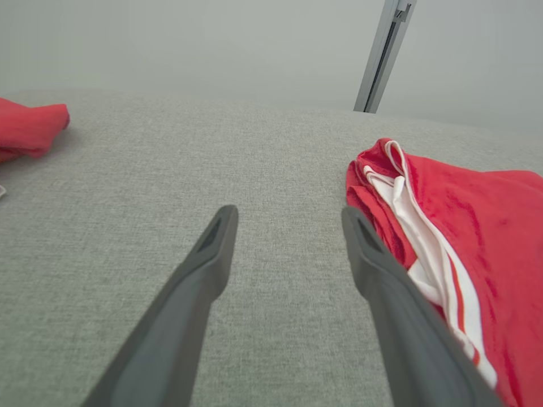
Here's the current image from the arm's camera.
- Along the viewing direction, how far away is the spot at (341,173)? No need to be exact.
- Maybe 25 cm.
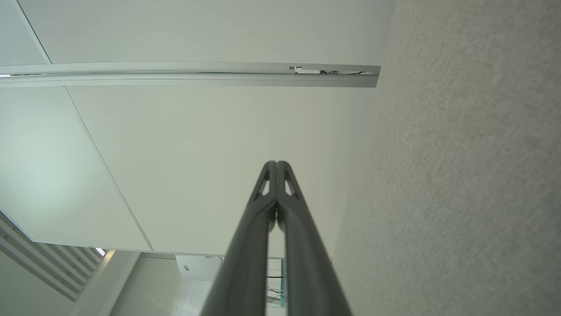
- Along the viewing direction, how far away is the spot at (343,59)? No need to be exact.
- Maybe 61 cm.
